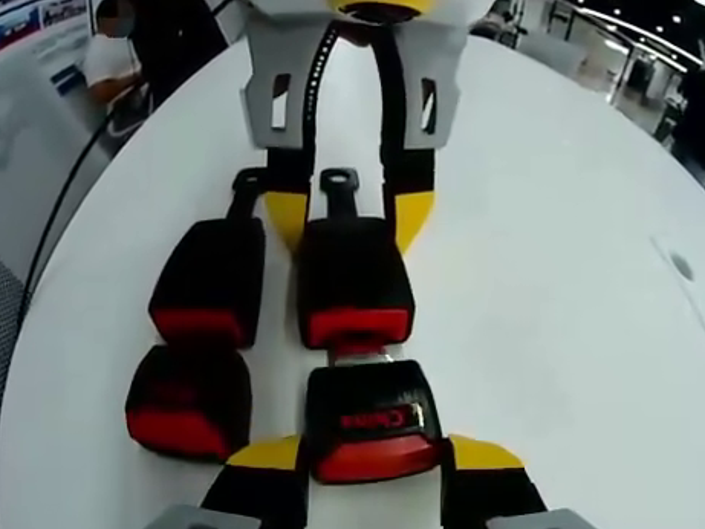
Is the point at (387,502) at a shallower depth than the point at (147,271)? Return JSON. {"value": true}
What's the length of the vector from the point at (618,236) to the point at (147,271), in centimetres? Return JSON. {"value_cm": 39.9}
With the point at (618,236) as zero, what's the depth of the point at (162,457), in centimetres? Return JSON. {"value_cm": -12.7}
